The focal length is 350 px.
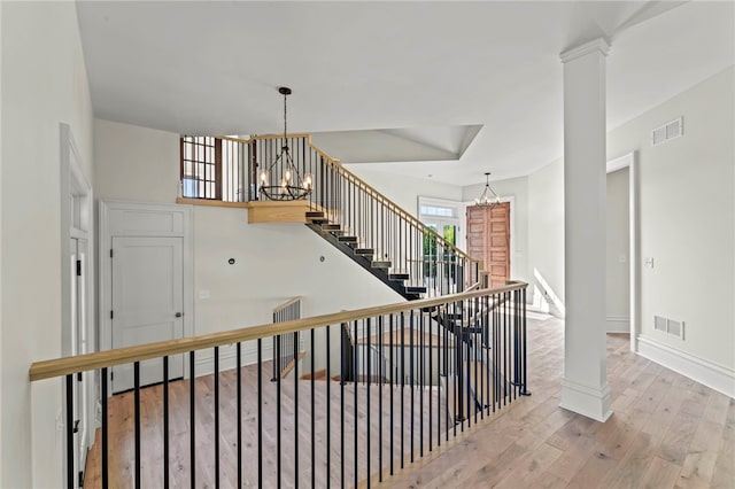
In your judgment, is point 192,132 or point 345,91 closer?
point 345,91

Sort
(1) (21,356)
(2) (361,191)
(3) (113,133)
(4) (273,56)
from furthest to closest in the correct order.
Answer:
(2) (361,191) > (3) (113,133) > (4) (273,56) > (1) (21,356)

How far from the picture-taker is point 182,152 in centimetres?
456

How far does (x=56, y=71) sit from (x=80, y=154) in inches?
37.8

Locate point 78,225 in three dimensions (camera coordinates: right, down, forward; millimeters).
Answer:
(-2263, -148, 2707)

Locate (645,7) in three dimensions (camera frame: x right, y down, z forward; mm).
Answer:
(1840, -1567, 2283)

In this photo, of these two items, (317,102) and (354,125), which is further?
(354,125)

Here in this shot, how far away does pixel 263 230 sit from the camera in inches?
206

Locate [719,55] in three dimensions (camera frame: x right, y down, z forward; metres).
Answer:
(2.99, -1.61, 2.94)

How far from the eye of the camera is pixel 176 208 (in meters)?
4.45

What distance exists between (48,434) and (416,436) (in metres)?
2.46

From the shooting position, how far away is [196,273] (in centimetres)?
462

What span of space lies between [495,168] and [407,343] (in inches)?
154

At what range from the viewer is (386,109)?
151 inches

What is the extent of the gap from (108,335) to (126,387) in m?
0.66

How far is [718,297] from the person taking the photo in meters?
3.21

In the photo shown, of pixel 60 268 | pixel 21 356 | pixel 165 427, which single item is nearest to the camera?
pixel 21 356

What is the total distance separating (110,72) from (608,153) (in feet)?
19.1

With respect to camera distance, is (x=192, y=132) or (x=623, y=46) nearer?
(x=623, y=46)

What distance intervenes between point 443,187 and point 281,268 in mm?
4674

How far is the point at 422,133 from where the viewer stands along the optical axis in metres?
6.24

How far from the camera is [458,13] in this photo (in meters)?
2.27

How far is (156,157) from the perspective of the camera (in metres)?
4.33
